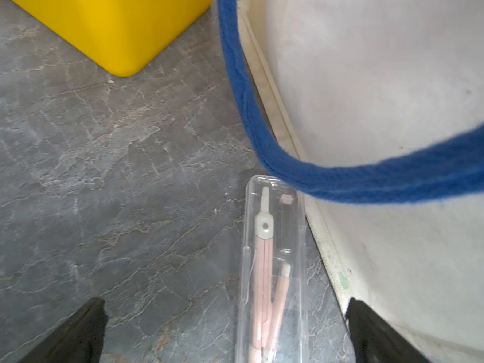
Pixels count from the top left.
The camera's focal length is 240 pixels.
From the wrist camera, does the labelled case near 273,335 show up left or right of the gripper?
right

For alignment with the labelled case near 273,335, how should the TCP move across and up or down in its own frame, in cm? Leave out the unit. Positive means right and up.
(3.0, -7.4)

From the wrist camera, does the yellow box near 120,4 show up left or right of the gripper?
left

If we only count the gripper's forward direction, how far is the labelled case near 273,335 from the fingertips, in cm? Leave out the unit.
3.5

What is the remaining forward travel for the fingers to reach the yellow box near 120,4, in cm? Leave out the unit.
13.2

